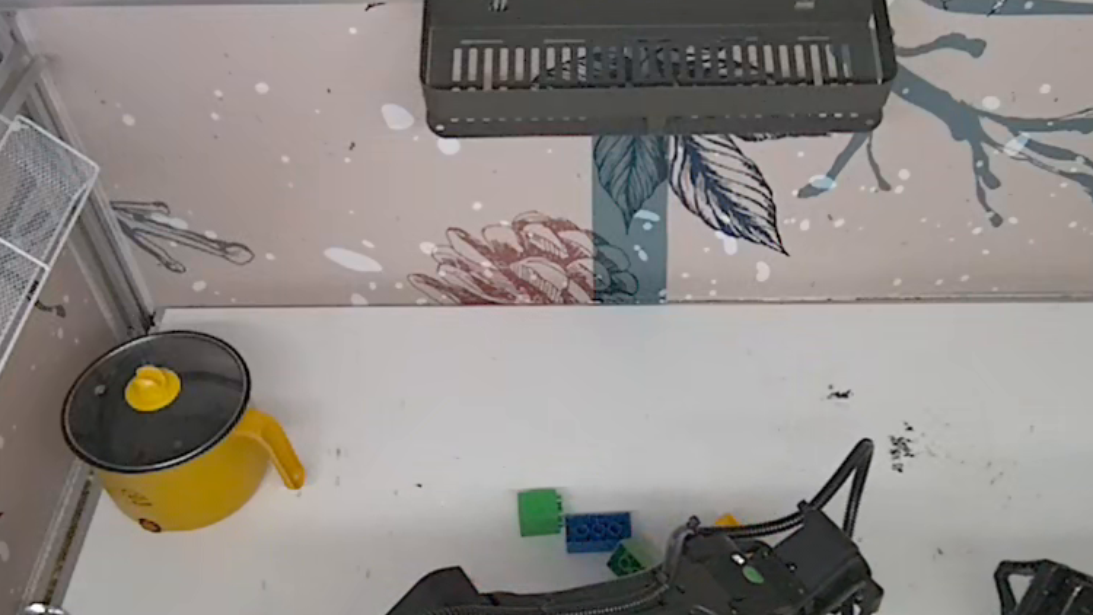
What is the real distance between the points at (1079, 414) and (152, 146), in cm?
102.8
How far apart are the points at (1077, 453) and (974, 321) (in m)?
0.206
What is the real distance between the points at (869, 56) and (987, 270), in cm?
39.7
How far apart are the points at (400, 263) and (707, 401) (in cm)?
39.1
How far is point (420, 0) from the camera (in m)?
0.919
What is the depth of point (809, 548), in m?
0.750
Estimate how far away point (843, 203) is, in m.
1.173
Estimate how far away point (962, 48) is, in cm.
103.5
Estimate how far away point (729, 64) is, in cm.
107.3
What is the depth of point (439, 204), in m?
1.168
